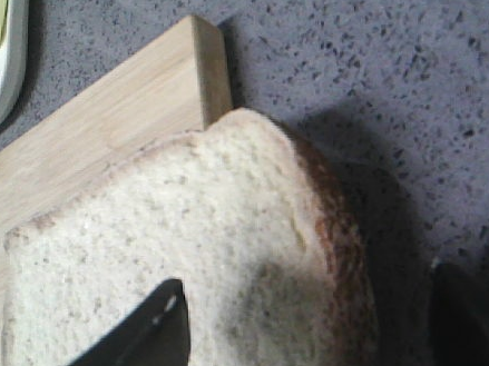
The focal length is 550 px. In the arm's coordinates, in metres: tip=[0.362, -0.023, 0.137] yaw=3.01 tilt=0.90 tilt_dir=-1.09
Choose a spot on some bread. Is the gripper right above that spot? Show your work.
Bread: pixel (233, 208)
Going straight down, the gripper lands at: (330, 314)
Gap right in the picture: about -0.028 m
Gap up in the picture: about 0.029 m
Picture right, in the arm's axes = (cos(yaw), sin(yaw)) = (cos(3.01), sin(3.01)) = (-0.991, 0.131)
Picture up, in the arm's axes = (-sin(yaw), cos(yaw)) = (-0.131, -0.991)
Move = gap right * picture right + gap up * picture up = -0.028 * (-0.991, 0.131) + 0.029 * (-0.131, -0.991) = (0.024, -0.032) m
New position = tip + move = (0.362, -0.023) + (0.024, -0.032) = (0.386, -0.055) m
Distance to move = sqrt(0.024^2 + (-0.032)^2) = 0.040 m
Lined up (within 0.02 m)? 0.040 >= 0.02, so no
